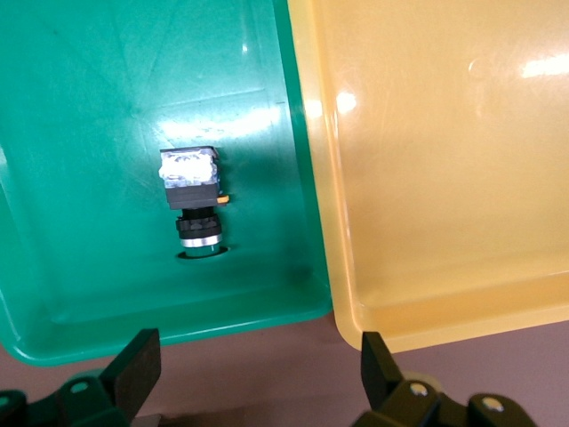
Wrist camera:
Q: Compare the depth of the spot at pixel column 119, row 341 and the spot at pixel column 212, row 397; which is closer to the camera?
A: the spot at pixel column 119, row 341
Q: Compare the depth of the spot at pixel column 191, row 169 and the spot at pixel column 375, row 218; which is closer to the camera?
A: the spot at pixel column 191, row 169
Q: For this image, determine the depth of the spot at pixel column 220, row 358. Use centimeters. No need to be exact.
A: approximately 28 centimeters
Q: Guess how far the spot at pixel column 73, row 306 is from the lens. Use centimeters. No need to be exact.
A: approximately 26 centimeters
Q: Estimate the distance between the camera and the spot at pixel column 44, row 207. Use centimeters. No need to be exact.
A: approximately 25 centimeters
